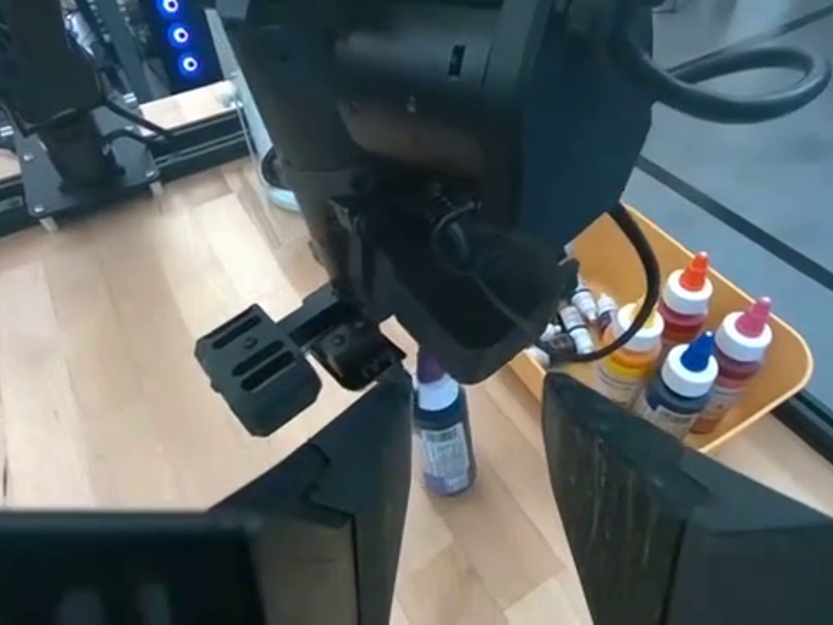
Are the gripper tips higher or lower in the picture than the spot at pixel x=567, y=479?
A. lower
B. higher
B

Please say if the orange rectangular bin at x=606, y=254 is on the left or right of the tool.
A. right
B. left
A

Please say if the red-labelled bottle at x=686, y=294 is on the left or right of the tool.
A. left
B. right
B

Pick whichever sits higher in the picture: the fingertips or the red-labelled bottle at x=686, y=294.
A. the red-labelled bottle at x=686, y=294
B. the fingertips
A

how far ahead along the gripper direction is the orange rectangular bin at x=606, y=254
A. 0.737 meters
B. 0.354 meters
B

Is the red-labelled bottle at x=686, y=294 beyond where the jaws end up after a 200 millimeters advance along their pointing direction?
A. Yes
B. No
A

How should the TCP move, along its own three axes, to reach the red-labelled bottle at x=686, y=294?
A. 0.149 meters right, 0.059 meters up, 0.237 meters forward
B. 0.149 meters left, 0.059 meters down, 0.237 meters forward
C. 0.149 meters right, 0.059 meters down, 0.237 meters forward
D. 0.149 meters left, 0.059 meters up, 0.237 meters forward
C

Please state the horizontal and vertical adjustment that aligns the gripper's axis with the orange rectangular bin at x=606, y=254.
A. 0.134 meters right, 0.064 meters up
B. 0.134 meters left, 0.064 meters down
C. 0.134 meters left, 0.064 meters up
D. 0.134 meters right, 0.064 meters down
D

